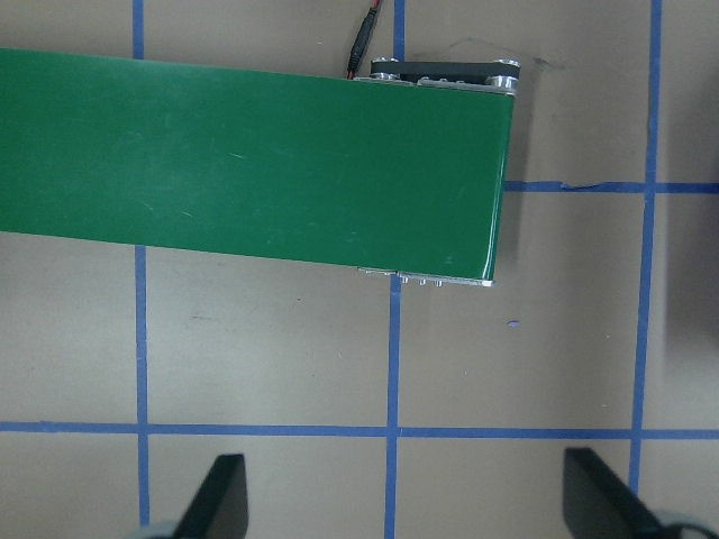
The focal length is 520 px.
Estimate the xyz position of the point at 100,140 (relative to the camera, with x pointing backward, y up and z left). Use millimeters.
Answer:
(-422, 102, 216)

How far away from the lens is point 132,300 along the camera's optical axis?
1.640ft

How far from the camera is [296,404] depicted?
19.99 inches

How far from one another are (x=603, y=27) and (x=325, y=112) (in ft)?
0.912

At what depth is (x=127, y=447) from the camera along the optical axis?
0.512 meters

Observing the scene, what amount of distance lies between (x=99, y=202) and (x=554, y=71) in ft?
1.371

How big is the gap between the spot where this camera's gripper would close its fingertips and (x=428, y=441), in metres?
0.371

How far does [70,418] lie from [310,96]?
1.278ft

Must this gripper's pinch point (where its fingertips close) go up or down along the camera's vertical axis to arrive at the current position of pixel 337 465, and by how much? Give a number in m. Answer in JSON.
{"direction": "down", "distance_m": 0.137}

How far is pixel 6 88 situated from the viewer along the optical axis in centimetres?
42.0

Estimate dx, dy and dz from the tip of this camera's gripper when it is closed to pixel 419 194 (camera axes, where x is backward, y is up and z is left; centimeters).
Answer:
(-26.2, 11.8, -3.2)

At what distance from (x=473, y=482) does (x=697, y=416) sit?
22.9 centimetres

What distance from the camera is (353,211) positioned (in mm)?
423

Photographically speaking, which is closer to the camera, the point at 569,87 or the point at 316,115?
the point at 316,115

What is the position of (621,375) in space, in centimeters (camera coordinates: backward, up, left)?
(-50.5, -10.7, -24.9)

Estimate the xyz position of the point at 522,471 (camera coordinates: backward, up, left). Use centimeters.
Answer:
(-51.2, -20.2, -15.5)

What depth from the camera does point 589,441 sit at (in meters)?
0.510

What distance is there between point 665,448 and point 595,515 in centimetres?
47.0

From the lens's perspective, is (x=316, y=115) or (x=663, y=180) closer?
(x=316, y=115)

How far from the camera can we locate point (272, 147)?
0.421 m

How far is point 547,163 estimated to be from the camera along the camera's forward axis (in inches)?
19.27

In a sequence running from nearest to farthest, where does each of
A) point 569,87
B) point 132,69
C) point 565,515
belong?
point 565,515 → point 132,69 → point 569,87

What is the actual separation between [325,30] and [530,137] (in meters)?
0.216

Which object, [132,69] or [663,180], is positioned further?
[663,180]

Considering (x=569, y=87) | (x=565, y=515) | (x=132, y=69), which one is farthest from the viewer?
(x=569, y=87)

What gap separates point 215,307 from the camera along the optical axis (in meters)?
0.500

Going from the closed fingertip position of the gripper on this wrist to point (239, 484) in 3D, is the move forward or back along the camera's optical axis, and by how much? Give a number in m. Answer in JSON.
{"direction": "back", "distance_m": 0.021}
